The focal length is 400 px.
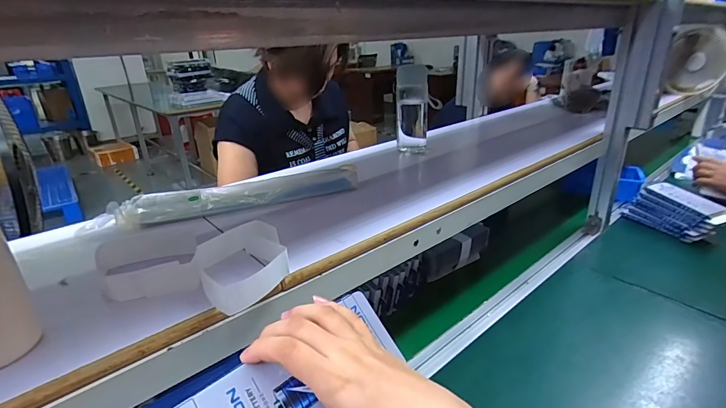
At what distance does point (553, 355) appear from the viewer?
1.883ft

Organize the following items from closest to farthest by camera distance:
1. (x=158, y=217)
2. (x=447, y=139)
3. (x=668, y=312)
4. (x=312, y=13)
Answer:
1. (x=312, y=13)
2. (x=158, y=217)
3. (x=668, y=312)
4. (x=447, y=139)

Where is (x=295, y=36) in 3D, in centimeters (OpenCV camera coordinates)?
(-5.6, -13.8, 32.6)

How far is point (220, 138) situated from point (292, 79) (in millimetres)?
239

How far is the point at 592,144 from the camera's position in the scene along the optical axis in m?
0.88

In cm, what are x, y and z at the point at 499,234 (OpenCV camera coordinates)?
(40.0, 8.8, 115.8)

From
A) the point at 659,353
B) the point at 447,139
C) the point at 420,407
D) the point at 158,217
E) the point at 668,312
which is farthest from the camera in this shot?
the point at 447,139

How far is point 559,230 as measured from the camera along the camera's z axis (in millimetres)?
990

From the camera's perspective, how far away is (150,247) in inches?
17.85

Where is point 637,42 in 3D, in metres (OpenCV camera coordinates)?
(0.546, -0.322, 0.786)

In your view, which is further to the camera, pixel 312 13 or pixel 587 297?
pixel 587 297

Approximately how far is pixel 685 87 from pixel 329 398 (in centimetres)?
167.3

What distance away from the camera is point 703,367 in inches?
21.66

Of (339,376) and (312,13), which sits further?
(312,13)

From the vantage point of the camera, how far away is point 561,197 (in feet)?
3.31

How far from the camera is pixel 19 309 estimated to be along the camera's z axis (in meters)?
0.30

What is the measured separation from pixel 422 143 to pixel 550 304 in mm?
361

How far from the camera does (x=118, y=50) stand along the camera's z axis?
0.812ft

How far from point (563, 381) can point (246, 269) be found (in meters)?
0.45

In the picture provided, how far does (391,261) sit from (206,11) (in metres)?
0.32

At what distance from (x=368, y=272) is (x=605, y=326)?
41.8cm

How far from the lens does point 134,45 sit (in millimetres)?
249

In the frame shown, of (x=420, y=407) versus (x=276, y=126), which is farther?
(x=276, y=126)
